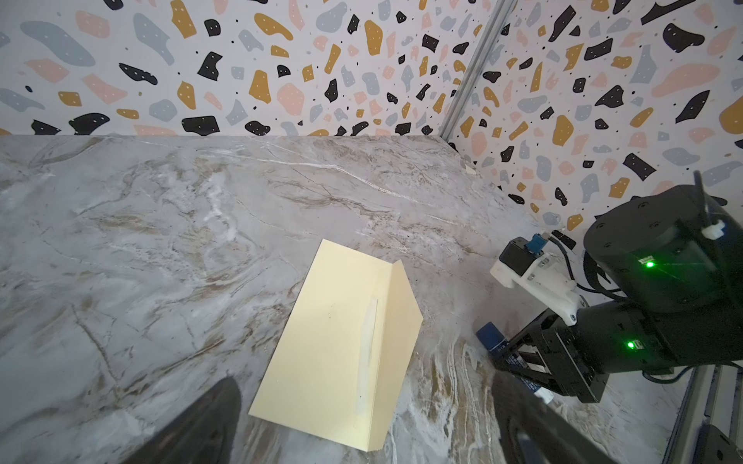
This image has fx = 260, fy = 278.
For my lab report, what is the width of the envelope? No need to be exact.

Looks like 14 cm.

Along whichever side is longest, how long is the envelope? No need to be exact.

About 21 cm.

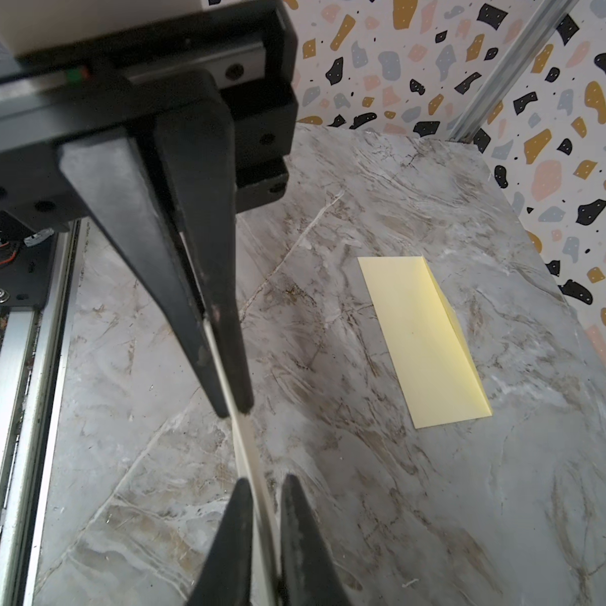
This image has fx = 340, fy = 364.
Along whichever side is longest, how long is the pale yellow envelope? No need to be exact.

About 22 cm.

